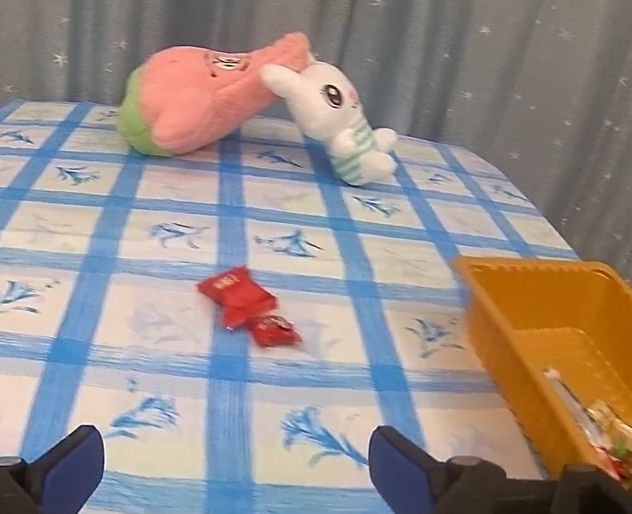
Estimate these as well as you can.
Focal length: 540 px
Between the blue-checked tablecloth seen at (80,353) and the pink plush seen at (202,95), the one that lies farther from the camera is the pink plush.
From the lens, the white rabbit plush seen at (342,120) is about 0.600 metres away.
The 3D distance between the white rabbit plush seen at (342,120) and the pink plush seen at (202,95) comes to 0.159 metres.
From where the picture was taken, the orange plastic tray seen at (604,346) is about 0.476 metres away.
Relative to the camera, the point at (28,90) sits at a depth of 0.756 metres.
